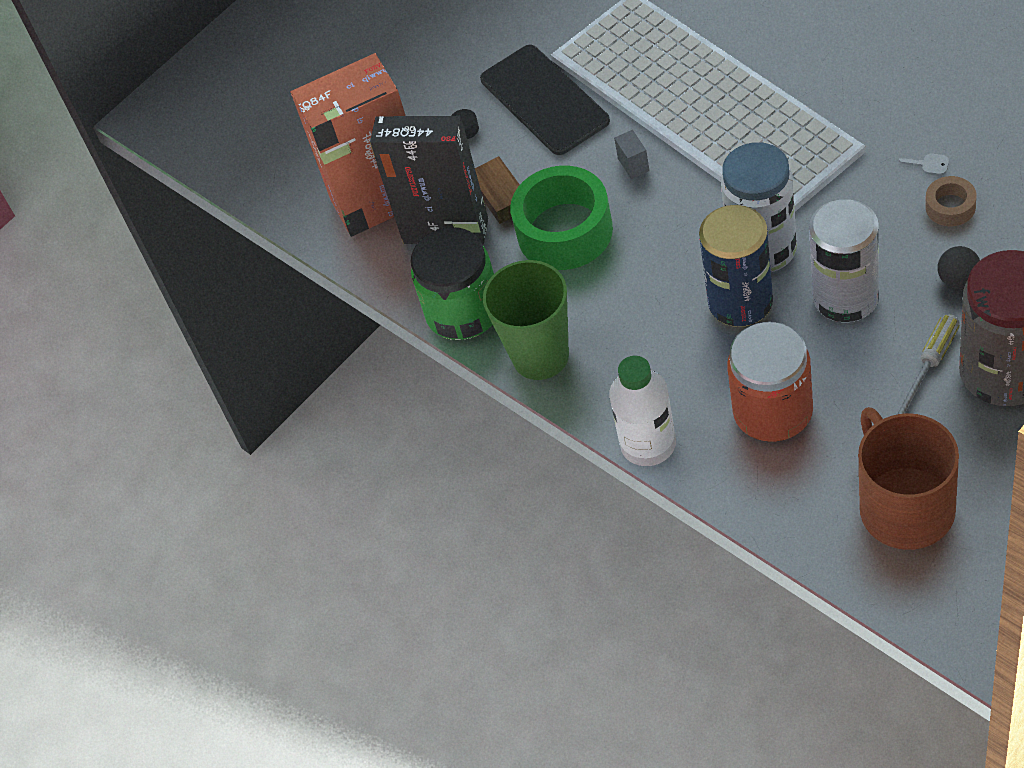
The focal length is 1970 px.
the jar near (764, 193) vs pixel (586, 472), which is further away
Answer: pixel (586, 472)
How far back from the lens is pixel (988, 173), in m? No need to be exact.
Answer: 2.0
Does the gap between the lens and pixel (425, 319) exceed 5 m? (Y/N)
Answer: N.
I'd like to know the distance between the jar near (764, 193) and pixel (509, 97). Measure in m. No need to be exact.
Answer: 0.4
